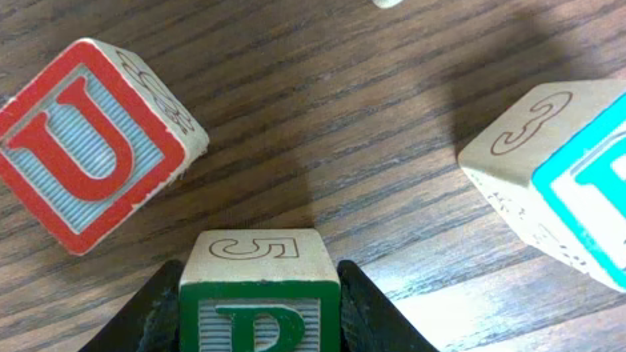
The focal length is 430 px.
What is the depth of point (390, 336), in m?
0.064
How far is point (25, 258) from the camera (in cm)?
11.0
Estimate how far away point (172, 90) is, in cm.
10.6
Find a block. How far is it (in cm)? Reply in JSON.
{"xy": [568, 164], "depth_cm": 7.7}
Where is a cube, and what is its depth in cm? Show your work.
Pixel: (260, 279)
Edge pixels: (180, 300), (338, 300)
Size in the image = 338 - 180 = 158 px
True size ~ 2.8 cm
Distance = focal length * true size / size in the image = 430 * 2.8 / 158 = 7.6 cm
